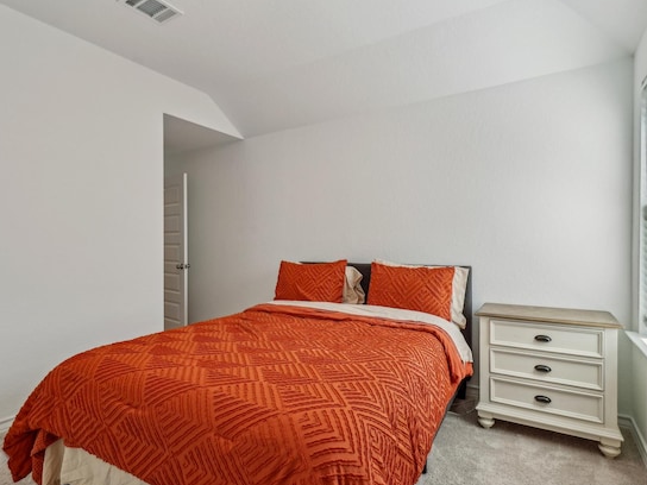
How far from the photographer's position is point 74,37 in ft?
8.82

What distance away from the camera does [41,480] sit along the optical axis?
155 cm

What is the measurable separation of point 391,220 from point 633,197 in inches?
62.5

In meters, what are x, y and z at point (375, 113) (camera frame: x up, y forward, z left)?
(1.11, 3.20, -0.45)

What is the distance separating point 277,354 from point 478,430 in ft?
4.66

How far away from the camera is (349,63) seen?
285cm

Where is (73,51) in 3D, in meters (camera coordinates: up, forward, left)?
(1.35, 2.68, 1.77)

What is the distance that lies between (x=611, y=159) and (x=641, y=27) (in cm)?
72

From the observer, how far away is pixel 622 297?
2252mm

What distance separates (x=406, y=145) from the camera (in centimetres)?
305

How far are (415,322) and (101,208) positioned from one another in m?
2.41

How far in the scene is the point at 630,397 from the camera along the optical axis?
2.20 metres

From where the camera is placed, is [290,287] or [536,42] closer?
[536,42]

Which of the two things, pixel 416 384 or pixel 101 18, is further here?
pixel 101 18

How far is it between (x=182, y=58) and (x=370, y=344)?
2.64 meters

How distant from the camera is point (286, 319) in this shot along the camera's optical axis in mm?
2417

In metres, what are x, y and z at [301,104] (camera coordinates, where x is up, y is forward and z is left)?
(1.25, 3.37, 0.20)

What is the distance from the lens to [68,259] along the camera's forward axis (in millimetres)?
2650

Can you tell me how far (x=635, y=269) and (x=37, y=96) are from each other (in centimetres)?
392

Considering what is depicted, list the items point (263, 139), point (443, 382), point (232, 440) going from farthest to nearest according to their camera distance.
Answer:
point (263, 139), point (443, 382), point (232, 440)

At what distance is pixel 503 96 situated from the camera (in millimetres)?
2638

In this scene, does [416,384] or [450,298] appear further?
[450,298]

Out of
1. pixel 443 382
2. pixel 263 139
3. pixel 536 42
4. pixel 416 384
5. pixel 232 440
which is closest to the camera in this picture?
pixel 232 440
